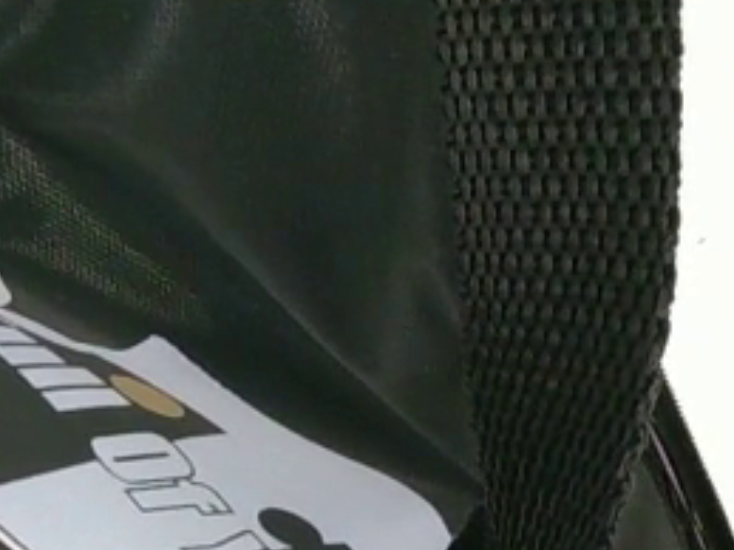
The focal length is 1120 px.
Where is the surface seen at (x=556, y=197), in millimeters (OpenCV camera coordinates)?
(15, -6, 87)

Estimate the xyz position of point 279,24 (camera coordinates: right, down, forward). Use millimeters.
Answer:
(-17, -52, 244)

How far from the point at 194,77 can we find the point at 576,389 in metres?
0.171

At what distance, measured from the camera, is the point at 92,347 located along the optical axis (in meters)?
0.254

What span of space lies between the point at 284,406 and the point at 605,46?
19.1 centimetres

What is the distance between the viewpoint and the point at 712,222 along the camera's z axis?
0.319 metres

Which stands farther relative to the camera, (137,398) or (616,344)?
(137,398)

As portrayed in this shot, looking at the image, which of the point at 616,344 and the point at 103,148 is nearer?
the point at 616,344

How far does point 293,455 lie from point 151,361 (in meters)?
0.038

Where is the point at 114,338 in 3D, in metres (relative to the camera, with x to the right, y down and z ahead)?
(-0.055, 0.015, 0.256)

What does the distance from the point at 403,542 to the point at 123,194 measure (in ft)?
0.332

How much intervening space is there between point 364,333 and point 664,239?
0.598 feet

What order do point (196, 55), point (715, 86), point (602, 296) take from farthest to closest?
point (715, 86), point (196, 55), point (602, 296)

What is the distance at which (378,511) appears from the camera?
265 mm

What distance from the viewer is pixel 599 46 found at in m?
0.083

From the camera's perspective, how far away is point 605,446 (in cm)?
9.0

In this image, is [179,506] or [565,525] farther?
[179,506]

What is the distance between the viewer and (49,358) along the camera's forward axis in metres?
0.250

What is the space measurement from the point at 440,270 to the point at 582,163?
178 mm

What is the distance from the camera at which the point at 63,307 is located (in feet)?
0.831

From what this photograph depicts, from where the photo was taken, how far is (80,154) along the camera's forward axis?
0.808ft

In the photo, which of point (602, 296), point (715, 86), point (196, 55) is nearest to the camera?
point (602, 296)

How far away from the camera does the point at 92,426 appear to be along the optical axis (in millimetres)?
251
